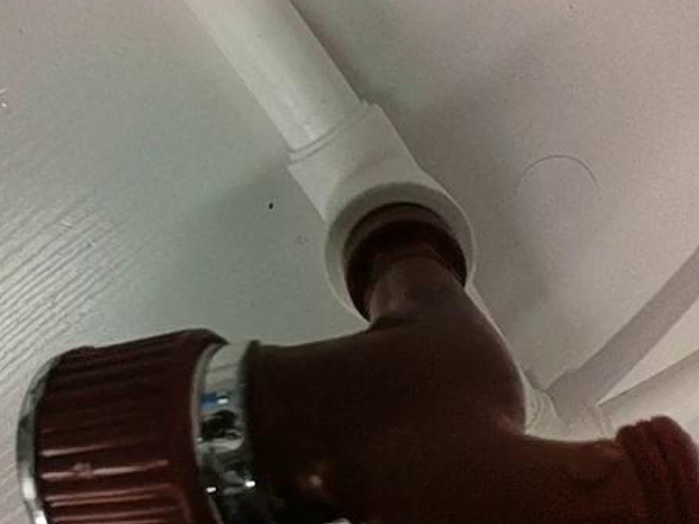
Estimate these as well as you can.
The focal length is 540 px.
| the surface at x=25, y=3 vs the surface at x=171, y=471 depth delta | 3.1 inches |
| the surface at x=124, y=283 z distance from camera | 6.5 inches |
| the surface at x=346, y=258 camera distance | 4.9 inches |
